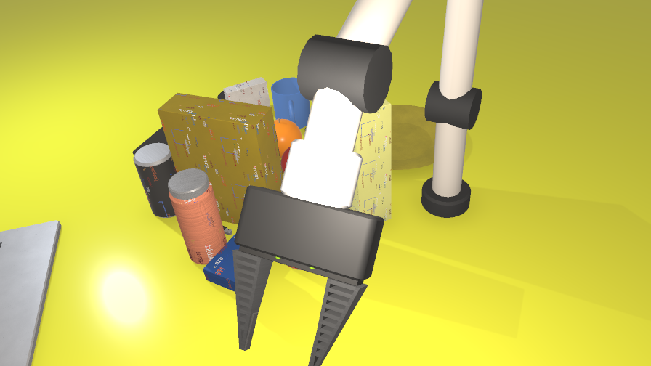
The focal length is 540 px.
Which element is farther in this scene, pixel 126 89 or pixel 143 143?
pixel 126 89

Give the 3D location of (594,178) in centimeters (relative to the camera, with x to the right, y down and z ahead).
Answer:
(47.7, -0.8, 96.2)

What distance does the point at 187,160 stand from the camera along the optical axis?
883 mm

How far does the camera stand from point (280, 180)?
894 mm

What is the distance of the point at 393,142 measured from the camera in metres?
1.087

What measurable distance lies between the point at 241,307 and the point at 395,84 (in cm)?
87.6

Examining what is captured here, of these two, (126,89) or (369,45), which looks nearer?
(369,45)

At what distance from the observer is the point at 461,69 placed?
76.1cm

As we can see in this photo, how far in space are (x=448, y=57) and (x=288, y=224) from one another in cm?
40.2

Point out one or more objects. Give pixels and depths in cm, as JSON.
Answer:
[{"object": "can", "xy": [156, 176], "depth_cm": 90.4}, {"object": "box", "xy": [224, 146], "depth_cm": 82.9}, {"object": "jar", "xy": [197, 214], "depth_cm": 79.7}, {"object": "mug", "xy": [290, 103], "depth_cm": 110.1}]

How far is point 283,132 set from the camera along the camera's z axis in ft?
3.388

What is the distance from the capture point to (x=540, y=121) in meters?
1.112

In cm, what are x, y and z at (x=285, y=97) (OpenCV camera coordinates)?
(-8.2, -17.5, 111.1)

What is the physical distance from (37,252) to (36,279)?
6.5 centimetres

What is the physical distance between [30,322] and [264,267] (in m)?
0.481

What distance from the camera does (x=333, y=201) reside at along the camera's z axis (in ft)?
1.547

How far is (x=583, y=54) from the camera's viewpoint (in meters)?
1.322

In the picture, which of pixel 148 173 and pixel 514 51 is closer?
pixel 148 173
